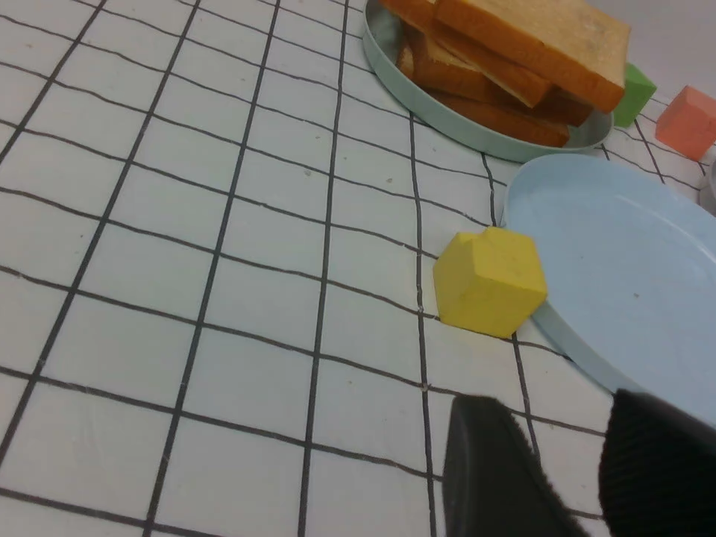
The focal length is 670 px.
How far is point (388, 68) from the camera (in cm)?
41.2
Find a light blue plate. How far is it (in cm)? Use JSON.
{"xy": [634, 262], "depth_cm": 38.6}
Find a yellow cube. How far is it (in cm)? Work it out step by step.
Pixel: (489, 283)
Endpoints: (435, 292), (544, 275)
Size in the image = sqrt((544 - 435)**2 + (292 - 275)**2) = 110 px
Physical size ~ 4.7 cm
Distance = focal length * physical size / size in the image = 670 * 4.7 / 110 = 28.6 cm
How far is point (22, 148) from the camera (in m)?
0.29
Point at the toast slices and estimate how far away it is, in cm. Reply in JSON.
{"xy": [529, 45], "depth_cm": 37.7}
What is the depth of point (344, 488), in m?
0.23
